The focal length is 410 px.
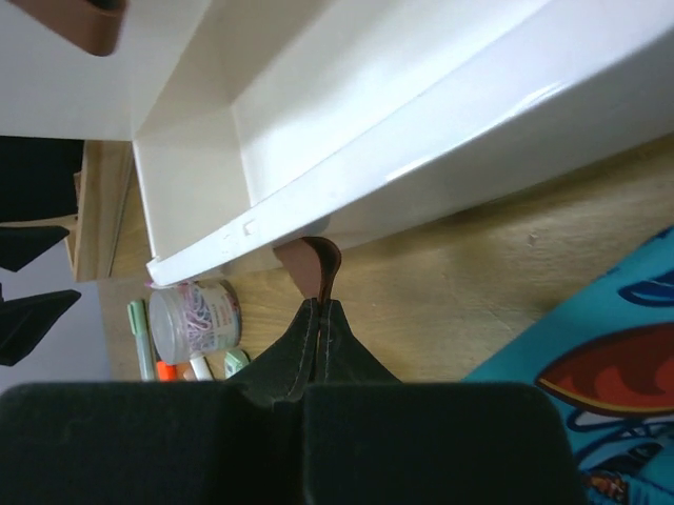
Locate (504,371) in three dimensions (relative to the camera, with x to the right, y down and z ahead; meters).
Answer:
(0.059, 0.042, 0.147)

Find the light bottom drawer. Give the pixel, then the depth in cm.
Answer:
[348, 173], 9.9 cm

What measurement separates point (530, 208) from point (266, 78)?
0.171 meters

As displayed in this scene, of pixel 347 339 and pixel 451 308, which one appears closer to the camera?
pixel 347 339

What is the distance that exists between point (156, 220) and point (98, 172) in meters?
0.334

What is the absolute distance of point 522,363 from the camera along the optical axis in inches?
5.53

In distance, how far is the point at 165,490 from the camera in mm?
29

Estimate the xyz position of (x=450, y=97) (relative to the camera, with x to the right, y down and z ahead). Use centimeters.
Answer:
(2.1, -3.0, 7.9)

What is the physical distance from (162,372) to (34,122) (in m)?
0.353

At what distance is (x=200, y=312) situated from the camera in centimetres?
31.0

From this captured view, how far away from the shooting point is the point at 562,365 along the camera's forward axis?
125 millimetres

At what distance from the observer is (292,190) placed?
4.60 inches

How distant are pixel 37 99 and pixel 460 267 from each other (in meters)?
0.192

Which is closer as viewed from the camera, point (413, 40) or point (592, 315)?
point (592, 315)

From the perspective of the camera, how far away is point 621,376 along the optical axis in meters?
0.111

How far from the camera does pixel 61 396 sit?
0.109 feet

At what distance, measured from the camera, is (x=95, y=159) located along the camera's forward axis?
481 millimetres

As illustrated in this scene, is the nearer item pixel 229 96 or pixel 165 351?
pixel 229 96
